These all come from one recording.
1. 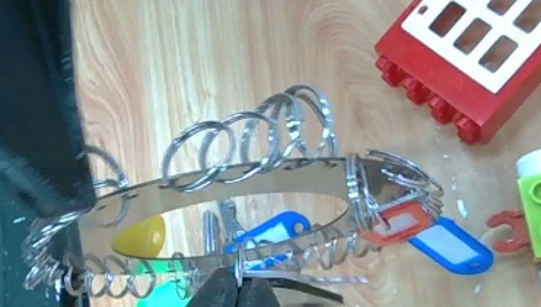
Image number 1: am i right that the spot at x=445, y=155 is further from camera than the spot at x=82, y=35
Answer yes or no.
No.

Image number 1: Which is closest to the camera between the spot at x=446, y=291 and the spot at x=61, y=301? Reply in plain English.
Of the spot at x=446, y=291 and the spot at x=61, y=301, the shallower in depth is the spot at x=446, y=291.

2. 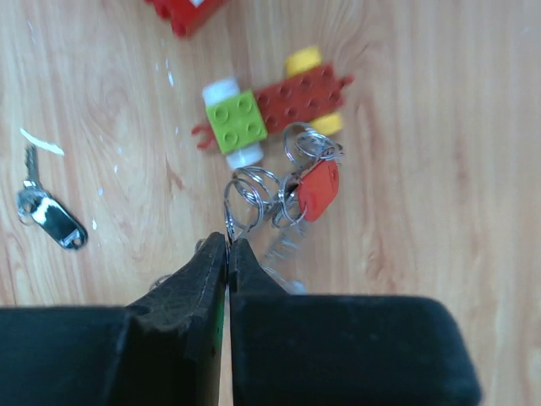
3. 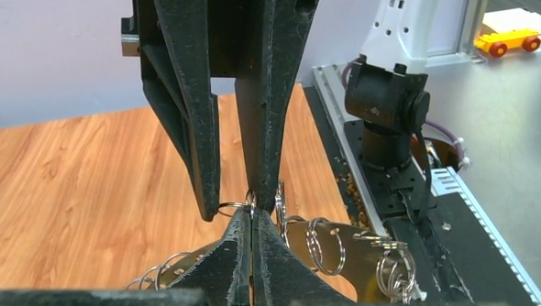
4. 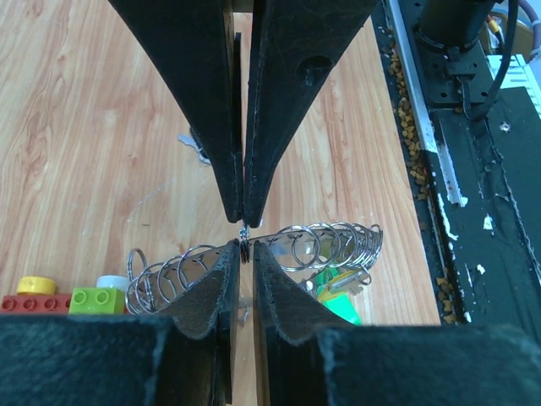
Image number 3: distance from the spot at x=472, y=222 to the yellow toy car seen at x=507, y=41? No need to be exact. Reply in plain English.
Taking depth into account, the spot at x=472, y=222 and the yellow toy car seen at x=507, y=41 are 47 cm apart.

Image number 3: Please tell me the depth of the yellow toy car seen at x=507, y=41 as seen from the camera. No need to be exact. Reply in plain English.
The yellow toy car seen at x=507, y=41 sits 76 cm from the camera.

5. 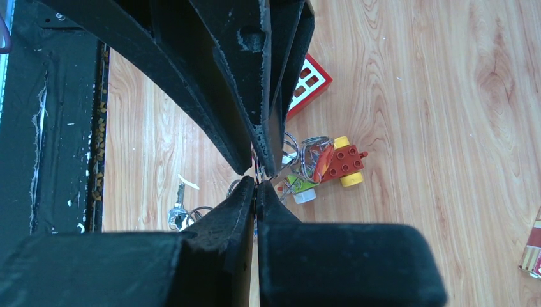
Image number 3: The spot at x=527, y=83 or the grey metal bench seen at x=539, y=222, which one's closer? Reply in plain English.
The nearer to the camera, of the grey metal bench seen at x=539, y=222 and the spot at x=527, y=83, is the grey metal bench seen at x=539, y=222.

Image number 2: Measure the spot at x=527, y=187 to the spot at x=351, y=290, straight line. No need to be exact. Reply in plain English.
The distance from the spot at x=527, y=187 to the spot at x=351, y=290 is 18 cm.

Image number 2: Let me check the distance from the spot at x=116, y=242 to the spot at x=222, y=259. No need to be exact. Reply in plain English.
Straight-line distance, the spot at x=116, y=242 to the spot at x=222, y=259: 19 cm.

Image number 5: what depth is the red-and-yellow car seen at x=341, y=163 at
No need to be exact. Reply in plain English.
The red-and-yellow car seen at x=341, y=163 lies at roughly 33 cm from the camera.

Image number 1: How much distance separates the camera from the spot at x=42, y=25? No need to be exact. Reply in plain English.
The spot at x=42, y=25 lies at roughly 15 cm from the camera.

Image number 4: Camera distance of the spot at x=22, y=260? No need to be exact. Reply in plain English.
The spot at x=22, y=260 sits 31 cm from the camera.

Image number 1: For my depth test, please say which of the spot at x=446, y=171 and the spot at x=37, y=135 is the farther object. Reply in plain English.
Given the spot at x=446, y=171 and the spot at x=37, y=135, the farther one from the lens is the spot at x=446, y=171.

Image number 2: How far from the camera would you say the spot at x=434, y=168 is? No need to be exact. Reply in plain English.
From the lens, the spot at x=434, y=168 is about 31 cm away.

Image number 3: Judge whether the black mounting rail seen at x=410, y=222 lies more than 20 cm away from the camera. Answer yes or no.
Yes.

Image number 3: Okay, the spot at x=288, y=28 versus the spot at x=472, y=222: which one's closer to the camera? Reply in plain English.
Of the spot at x=288, y=28 and the spot at x=472, y=222, the lower depth value goes to the spot at x=288, y=28.

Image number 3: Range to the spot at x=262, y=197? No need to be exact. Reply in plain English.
The z-distance from the camera to the spot at x=262, y=197 is 15 cm.

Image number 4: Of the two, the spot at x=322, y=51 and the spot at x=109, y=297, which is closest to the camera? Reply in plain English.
When the spot at x=322, y=51 and the spot at x=109, y=297 are compared by distance to the camera, the closer is the spot at x=322, y=51.

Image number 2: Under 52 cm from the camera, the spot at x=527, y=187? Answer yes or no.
Yes.

